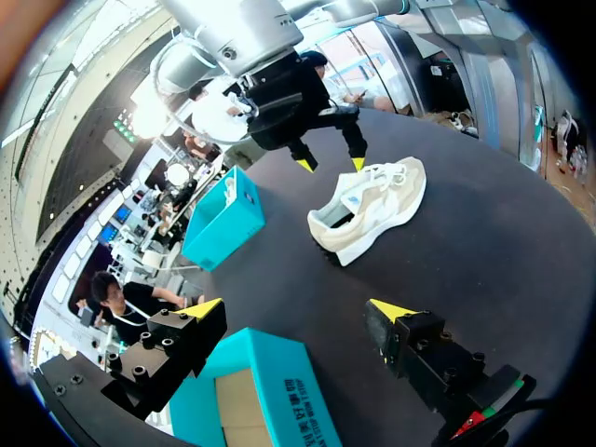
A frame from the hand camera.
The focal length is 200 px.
Seen from the camera, the spot at (372, 355) lies at a depth of ten inches.
Going straight from the shoe near (372, 209) to the spot at (293, 219) covers eleven inches.
Checking the spot at (147, 221) against the shoe near (372, 209), the one with less depth is the shoe near (372, 209).
The spot at (216, 171) and the spot at (301, 264) differ in depth, and the closer of them is the spot at (301, 264).
From the lens, the spot at (294, 250) is about twenty inches away.
In this image, the depth of the spot at (293, 219) is roughly twenty-three inches.
Looking through the camera, the spot at (367, 128) is about twenty-five inches away.
